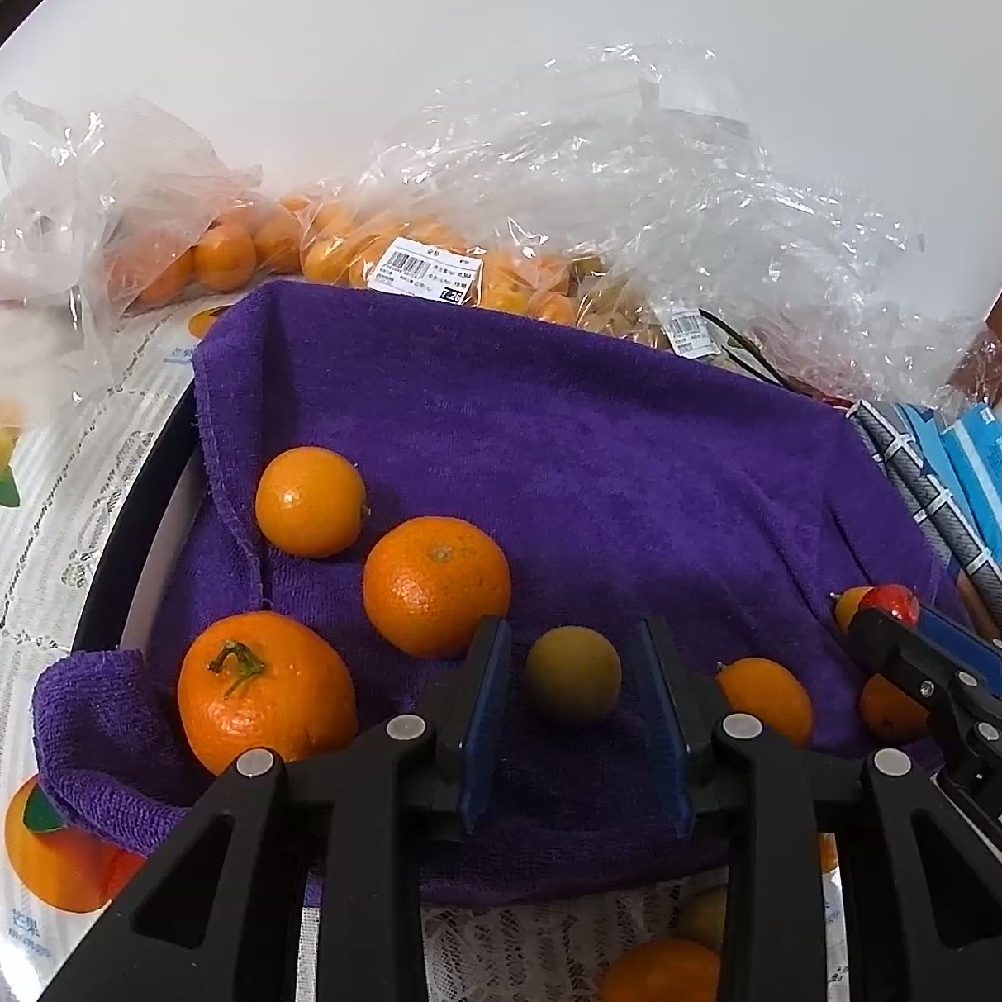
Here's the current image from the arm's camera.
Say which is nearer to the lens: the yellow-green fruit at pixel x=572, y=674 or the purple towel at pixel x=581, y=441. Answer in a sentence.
Of the yellow-green fruit at pixel x=572, y=674 and the purple towel at pixel x=581, y=441, the shallower in depth is the yellow-green fruit.

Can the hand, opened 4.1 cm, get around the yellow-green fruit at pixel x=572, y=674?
yes

